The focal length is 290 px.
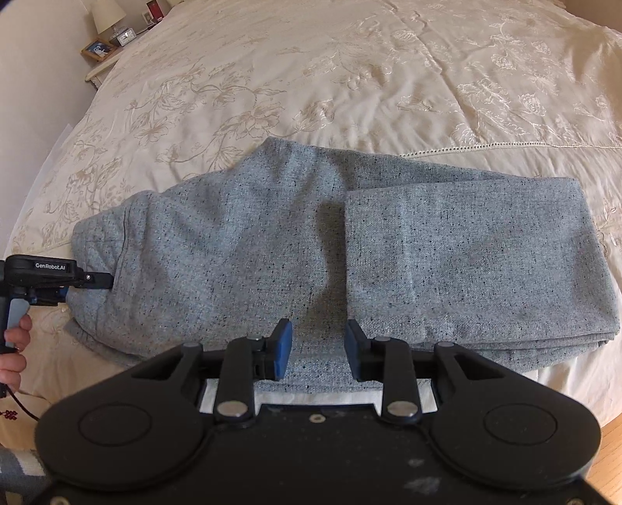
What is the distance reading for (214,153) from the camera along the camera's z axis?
1.156ft

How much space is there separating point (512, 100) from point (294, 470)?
49.7 cm

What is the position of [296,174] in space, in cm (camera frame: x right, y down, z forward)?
(-2.3, -8.5, 28.4)

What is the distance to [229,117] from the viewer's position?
1.243 feet

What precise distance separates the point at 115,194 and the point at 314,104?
0.330 meters

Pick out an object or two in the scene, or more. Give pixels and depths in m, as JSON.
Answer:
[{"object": "cream bedspread", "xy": [350, 78], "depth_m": 0.373}, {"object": "nightstand", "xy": [103, 67], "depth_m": 1.108}]

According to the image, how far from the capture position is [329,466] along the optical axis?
0.139 ft

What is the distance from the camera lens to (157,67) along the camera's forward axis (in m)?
0.559

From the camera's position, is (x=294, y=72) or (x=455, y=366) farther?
(x=294, y=72)

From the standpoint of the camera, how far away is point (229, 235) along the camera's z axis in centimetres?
27.3

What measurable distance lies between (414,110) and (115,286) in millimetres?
424

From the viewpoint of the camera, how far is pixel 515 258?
0.653 ft

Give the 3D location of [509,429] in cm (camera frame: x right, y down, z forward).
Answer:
(4.0, 3.6, 4.4)

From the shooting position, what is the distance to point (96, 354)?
0.878ft

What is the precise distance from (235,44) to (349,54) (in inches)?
11.57

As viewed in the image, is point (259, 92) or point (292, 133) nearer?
point (292, 133)

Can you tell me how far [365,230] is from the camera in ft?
0.686

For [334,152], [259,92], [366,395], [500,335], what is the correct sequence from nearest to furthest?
[500,335]
[366,395]
[334,152]
[259,92]
